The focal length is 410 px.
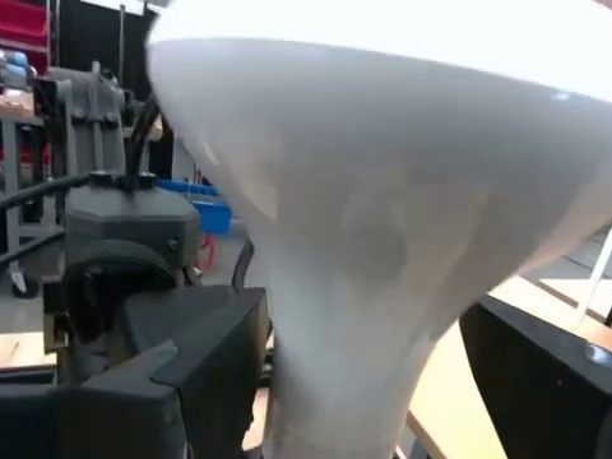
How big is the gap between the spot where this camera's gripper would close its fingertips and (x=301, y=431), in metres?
0.04

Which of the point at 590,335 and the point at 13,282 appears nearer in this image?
the point at 590,335

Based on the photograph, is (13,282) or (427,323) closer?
(427,323)

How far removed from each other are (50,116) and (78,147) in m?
0.04

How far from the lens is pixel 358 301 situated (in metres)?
0.08

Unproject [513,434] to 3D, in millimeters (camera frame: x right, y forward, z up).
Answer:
(41, 79, -41)

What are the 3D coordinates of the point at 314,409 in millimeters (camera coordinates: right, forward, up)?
(2, 96, -42)

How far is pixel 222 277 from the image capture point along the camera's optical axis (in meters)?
2.57

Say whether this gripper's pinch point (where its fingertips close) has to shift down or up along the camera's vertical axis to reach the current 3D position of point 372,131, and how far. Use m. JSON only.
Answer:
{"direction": "up", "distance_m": 0.033}

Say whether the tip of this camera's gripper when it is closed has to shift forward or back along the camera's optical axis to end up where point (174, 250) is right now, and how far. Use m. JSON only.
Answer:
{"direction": "forward", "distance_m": 0.113}

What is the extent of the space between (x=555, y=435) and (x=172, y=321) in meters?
0.15

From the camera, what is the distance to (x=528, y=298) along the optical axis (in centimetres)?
107.0

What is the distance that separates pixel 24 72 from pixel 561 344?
3341 mm

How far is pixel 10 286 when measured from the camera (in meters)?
2.14

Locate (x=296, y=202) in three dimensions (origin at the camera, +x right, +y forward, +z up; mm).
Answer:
(-1, 68, 4)

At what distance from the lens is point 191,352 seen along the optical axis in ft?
0.22

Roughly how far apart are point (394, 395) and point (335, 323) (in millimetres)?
27

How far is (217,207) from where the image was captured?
2.60 meters

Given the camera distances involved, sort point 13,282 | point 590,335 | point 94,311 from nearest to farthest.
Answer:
point 94,311 → point 590,335 → point 13,282

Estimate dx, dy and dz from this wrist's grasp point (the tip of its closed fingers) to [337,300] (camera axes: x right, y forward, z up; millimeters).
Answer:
(-10, -30, 6)

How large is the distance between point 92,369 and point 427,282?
0.21m

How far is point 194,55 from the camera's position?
64mm

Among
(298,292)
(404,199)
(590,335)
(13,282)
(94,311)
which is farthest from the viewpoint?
(13,282)

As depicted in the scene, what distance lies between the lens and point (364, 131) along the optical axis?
0.06 metres

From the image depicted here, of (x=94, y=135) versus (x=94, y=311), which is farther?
(x=94, y=135)

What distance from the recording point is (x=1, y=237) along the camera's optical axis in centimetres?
216.6

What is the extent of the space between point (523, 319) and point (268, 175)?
59mm
